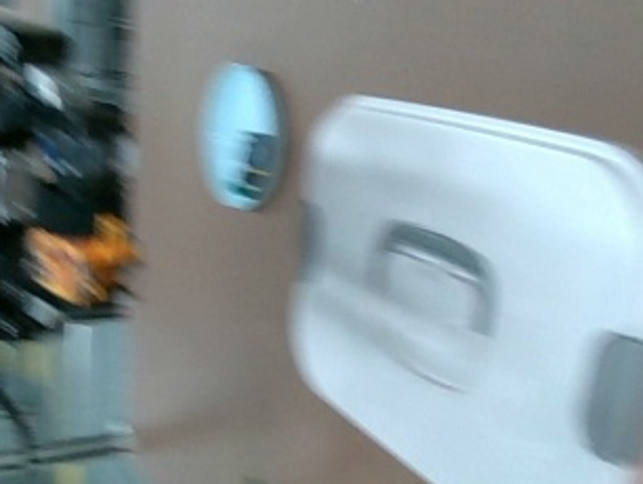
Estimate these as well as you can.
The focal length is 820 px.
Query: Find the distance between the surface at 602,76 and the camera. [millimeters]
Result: Roughly 598 mm.
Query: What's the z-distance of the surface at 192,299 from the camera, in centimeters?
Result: About 131.7 cm from the camera.
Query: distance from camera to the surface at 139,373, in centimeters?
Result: It's roughly 158.4 cm from the lens.
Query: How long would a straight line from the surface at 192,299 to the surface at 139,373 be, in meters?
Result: That's roughly 0.346 m.
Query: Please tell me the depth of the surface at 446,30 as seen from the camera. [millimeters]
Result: Approximately 749 mm.
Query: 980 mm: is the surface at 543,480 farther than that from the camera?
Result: no
